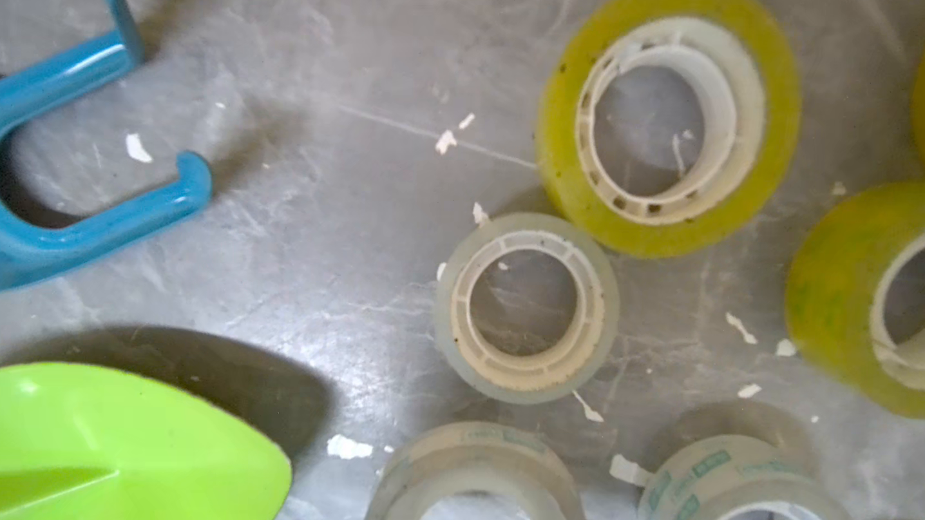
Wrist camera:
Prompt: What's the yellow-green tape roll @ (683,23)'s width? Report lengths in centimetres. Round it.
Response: 5 centimeters

